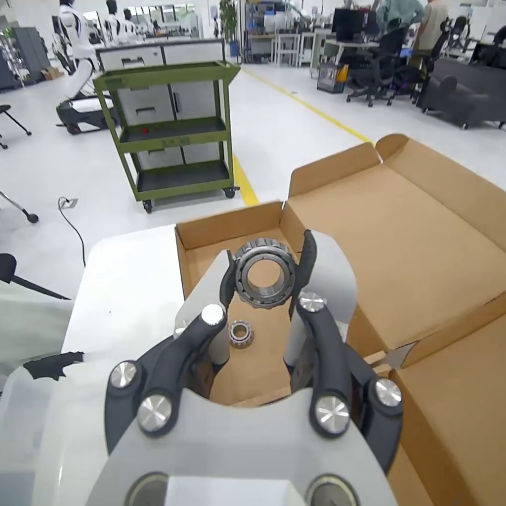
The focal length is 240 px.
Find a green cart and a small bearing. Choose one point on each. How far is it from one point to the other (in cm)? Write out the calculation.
Green cart: at (174, 123), depth ≈ 145.8 cm
Small bearing: at (240, 334), depth ≈ 34.1 cm
Difference across the image ≈ 104.7 cm
Depth difference = 145.8 − 34.1 = 111.7 cm
Total distance = √(difference across the image² + depth difference²) = √(104.7² + 111.7²) = 153.1 cm
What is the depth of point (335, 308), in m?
0.094
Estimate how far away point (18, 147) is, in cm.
235.7
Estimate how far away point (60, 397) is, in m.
0.296
